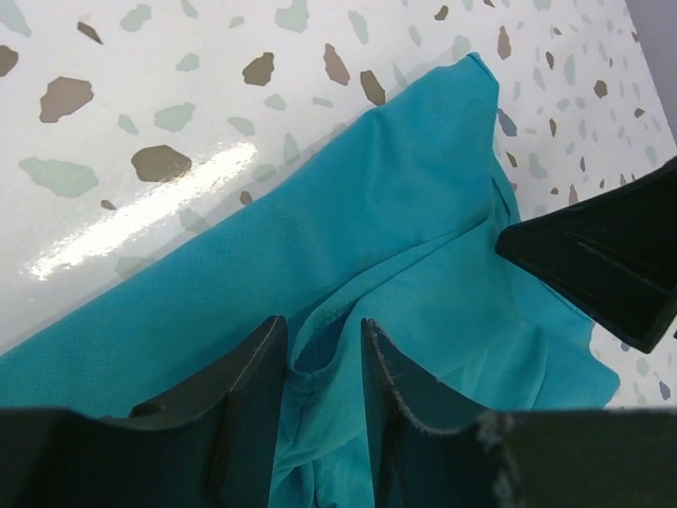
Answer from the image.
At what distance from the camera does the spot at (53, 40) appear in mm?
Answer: Around 144 mm.
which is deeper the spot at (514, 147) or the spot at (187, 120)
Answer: The spot at (514, 147).
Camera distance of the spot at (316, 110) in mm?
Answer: Around 195 mm.
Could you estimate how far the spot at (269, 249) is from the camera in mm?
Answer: Around 165 mm.
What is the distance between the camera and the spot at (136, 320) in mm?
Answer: Around 144 mm.
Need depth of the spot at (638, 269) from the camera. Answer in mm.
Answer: Around 156 mm.
